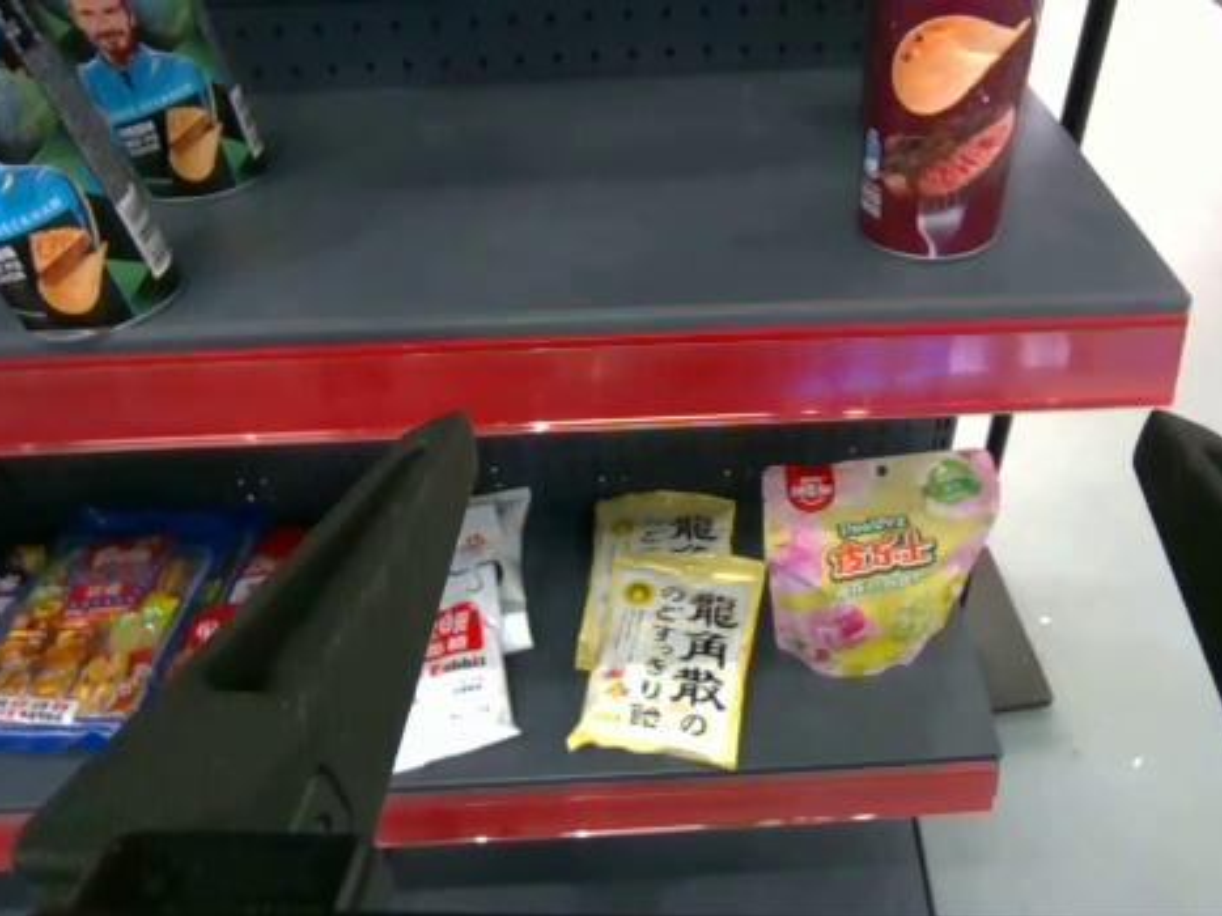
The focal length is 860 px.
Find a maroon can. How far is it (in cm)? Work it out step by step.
Pixel: (951, 51)
Endpoints: (865, 125), (1014, 130)
Span in the image = sqrt((1014 - 865)**2 + (130 - 125)**2) = 149 px
Real span ~ 6.2 cm
Depth = focal length * real span / span in the image = 860 * 6.2 / 149 = 35.8 cm
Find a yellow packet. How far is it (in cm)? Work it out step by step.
Pixel: (665, 684)
Endpoints: (604, 646), (746, 667)
Span in the image = sqrt((746 - 604)**2 + (667 - 646)**2) = 144 px
Real span ~ 12.3 cm
Depth = focal length * real span / span in the image = 860 * 12.3 / 144 = 73.5 cm
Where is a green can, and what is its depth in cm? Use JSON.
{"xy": [142, 48], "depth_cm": 40.7}
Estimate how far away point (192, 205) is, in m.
0.45
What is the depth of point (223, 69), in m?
0.44
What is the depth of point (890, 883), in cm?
86.9
